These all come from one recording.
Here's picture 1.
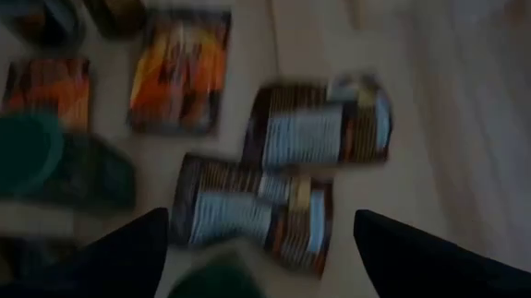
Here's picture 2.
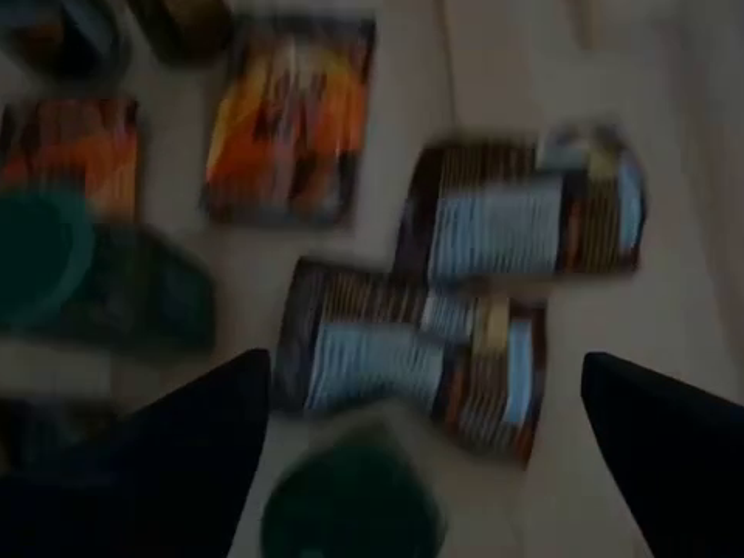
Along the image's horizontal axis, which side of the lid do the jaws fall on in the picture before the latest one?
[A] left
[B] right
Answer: B
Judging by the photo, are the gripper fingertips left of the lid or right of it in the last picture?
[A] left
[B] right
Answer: B
